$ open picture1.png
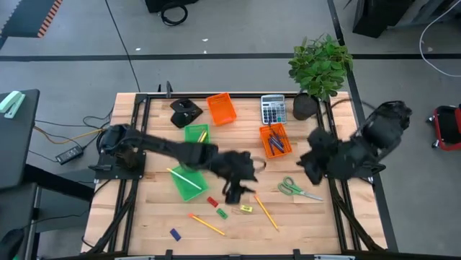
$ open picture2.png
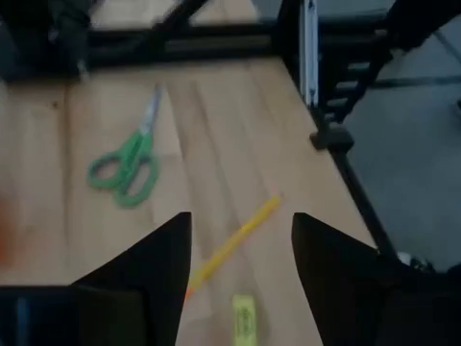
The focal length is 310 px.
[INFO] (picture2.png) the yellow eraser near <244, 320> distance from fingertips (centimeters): 22.1
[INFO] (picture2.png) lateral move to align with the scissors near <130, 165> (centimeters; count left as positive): +11.6
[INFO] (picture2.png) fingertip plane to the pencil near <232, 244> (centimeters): 19.1
